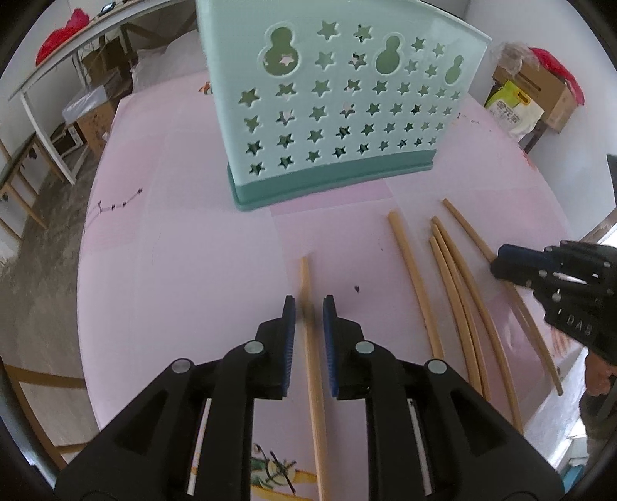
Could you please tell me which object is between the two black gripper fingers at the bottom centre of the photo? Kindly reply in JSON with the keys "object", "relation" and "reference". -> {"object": "thin wooden stick", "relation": "between", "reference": "two black gripper fingers"}
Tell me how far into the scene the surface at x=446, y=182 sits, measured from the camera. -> approx. 7.6 inches
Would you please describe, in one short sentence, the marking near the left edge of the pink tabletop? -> There is a short, wavy dark line with small dark spots along it.
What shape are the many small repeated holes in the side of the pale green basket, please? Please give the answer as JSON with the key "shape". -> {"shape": "star"}
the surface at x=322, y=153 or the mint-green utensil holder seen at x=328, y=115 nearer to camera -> the mint-green utensil holder seen at x=328, y=115
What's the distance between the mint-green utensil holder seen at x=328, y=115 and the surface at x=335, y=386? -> approx. 5.1 inches
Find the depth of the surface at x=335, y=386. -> approx. 2.7 inches
